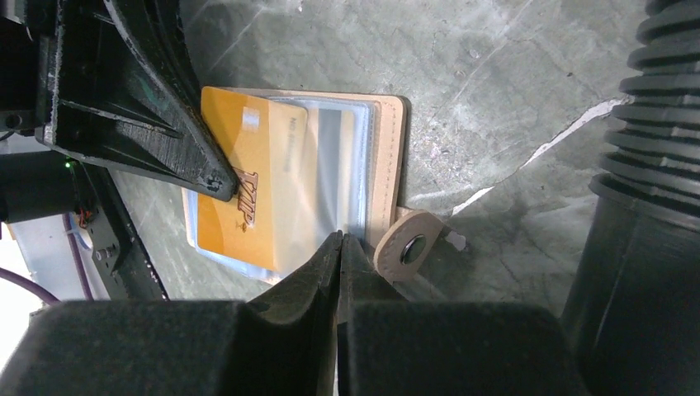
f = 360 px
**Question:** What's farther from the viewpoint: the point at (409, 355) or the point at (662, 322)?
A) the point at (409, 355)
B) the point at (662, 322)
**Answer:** B

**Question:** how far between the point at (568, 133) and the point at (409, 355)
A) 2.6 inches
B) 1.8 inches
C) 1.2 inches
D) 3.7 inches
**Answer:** D

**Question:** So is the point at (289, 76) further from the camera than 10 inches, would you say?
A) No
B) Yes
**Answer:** A

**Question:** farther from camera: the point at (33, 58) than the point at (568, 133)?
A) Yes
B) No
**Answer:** A

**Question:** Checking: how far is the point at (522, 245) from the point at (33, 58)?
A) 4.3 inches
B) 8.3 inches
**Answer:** B

